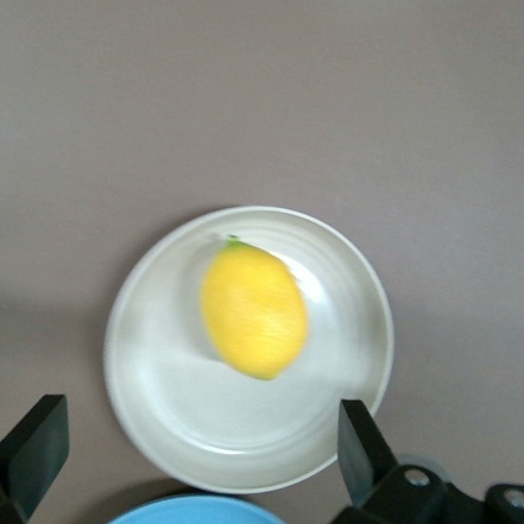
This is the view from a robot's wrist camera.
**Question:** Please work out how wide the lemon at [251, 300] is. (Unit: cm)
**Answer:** roughly 7 centimetres

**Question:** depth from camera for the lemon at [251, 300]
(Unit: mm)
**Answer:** roughly 257 millimetres

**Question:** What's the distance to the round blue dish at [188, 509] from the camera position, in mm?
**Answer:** roughly 297 millimetres

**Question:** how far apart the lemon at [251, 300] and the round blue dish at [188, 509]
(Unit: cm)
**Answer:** roughly 15 centimetres

